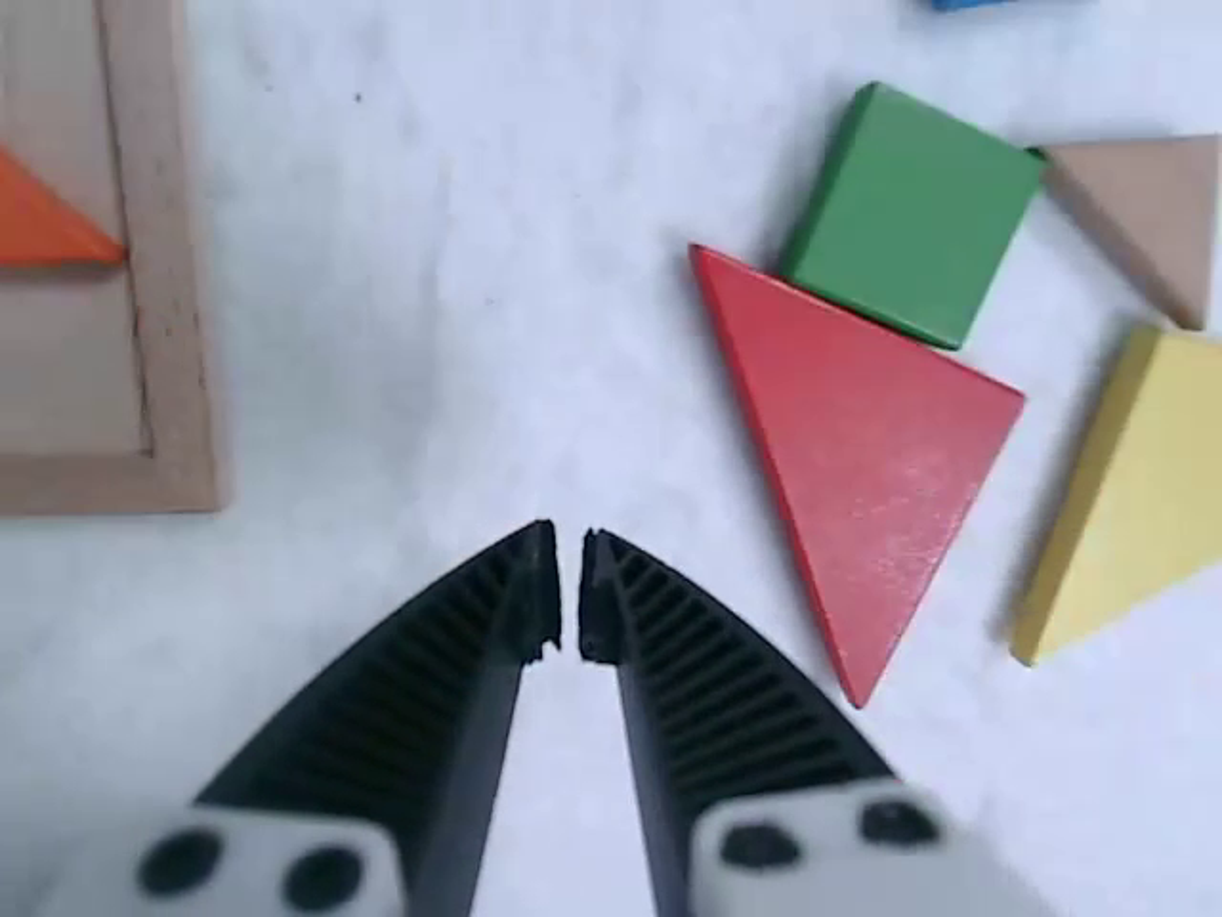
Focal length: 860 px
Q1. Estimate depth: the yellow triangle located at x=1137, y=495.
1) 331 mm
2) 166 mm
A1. 2

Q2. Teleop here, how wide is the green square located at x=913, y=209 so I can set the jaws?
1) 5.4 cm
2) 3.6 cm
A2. 2

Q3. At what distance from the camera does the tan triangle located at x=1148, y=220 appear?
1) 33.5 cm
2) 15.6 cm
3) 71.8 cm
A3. 2

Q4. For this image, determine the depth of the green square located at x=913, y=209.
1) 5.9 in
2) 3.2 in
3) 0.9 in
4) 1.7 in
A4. 1

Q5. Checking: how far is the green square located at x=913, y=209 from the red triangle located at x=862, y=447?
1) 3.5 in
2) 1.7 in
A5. 2

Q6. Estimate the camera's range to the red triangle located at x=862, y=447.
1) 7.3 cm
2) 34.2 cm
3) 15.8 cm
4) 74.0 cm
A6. 3

